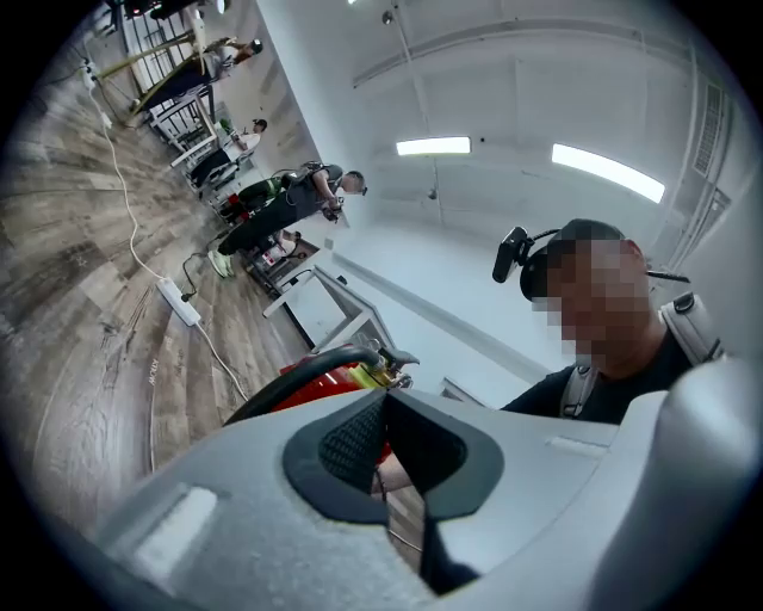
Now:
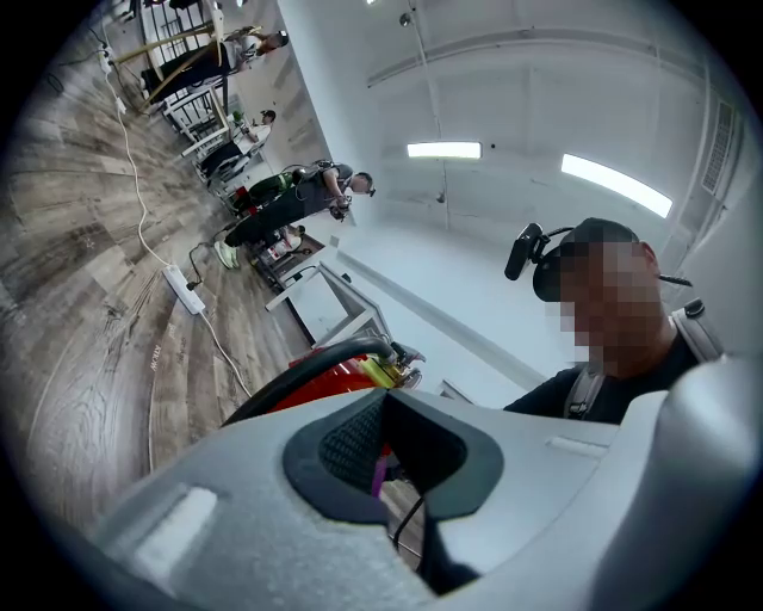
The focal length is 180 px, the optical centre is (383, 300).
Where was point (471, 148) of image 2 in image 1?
[461, 143]
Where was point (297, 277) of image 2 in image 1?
[293, 282]
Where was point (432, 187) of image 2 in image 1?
[423, 184]
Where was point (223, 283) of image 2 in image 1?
[218, 292]
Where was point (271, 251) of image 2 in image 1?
[266, 257]
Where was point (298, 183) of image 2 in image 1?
[288, 187]
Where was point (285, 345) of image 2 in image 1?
[284, 351]
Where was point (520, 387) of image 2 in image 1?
[525, 381]
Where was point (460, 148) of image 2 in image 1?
[450, 144]
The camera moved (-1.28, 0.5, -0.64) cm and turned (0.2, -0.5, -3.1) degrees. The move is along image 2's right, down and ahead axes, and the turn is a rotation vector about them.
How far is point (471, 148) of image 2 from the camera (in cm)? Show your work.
Match in image 1: (461, 143)
Lens distortion: too large to triangulate
Depth: about 167.6 cm
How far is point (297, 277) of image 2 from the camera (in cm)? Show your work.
Match in image 1: (293, 282)
Lens distortion: small
Corrected for the turn = (293, 282) rotated by (-0.2, 0.5, 3.1) degrees = (296, 278)
Disparity in x = 296 - 297 = -1 px, too small to triangulate
Depth: about 307.6 cm
